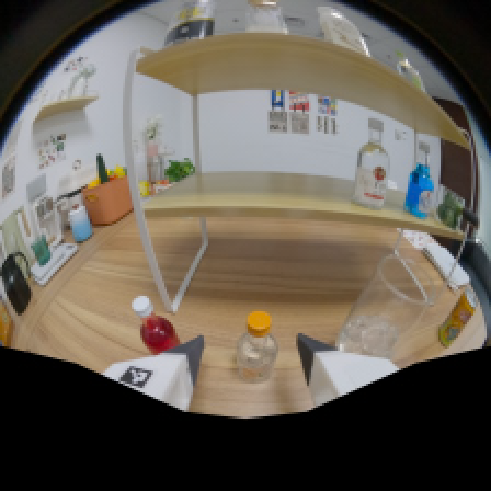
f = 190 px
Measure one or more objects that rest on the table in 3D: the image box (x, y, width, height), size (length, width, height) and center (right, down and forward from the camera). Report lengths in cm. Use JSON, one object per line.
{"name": "clear bottle with orange cap", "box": [237, 311, 41, 73], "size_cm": [3.3, 3.0, 9.8], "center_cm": [1.1, 10.1, 14.8]}

